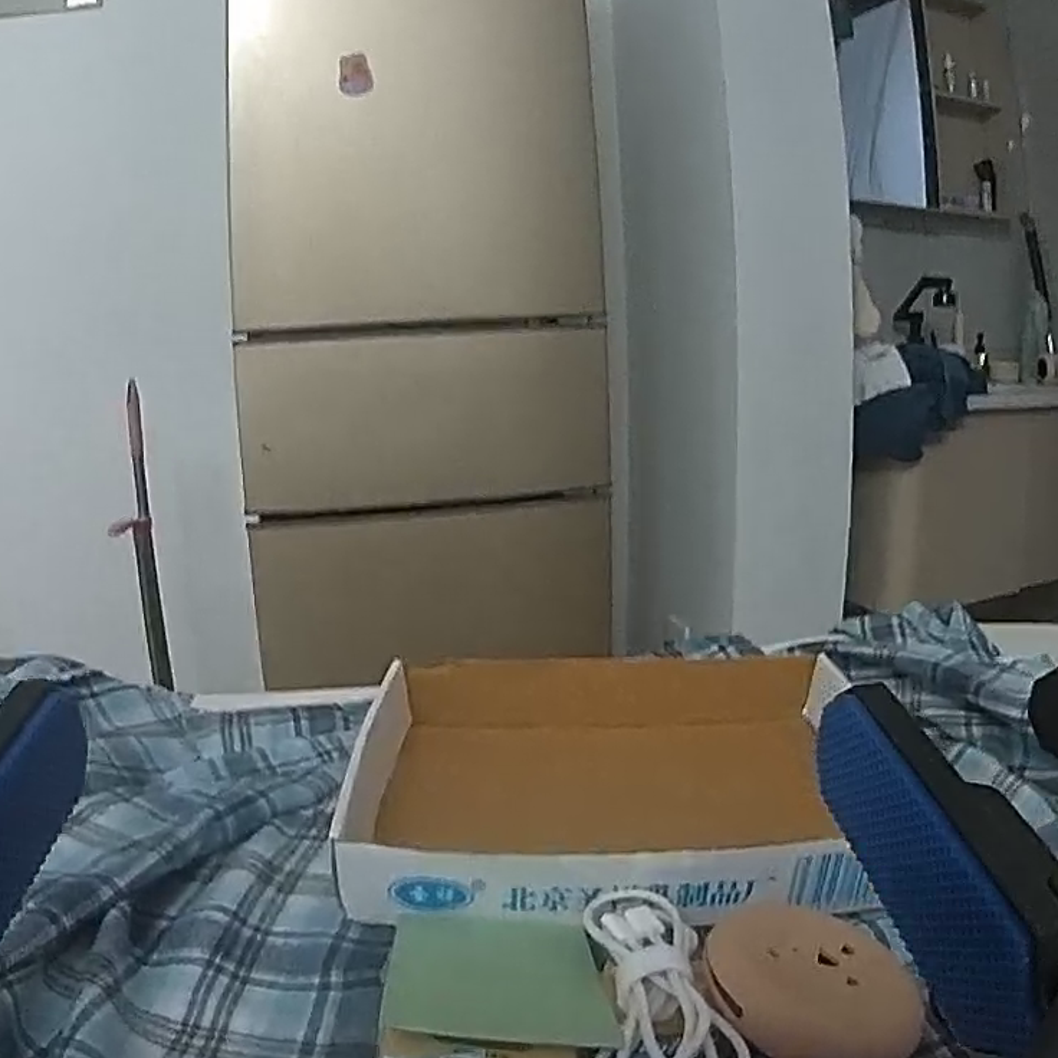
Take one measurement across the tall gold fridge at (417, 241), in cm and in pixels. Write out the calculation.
True size: about 51.7 cm
Endpoints: (232, 248), (600, 235)
Size in the image = sqrt((600 - 232)^2 + (248 - 235)^2) = 368 px
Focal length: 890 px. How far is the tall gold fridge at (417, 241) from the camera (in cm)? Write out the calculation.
Depth = focal length * true size / size in the image = 890 * 51.7 / 368 = 125.0 cm
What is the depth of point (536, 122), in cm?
120.5
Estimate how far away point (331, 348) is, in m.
1.186
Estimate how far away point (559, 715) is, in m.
0.468
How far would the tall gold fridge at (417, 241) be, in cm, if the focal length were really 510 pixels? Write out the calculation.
Depth = focal length * true size / size in the image = 510 * 51.7 / 368 = 71.6 cm
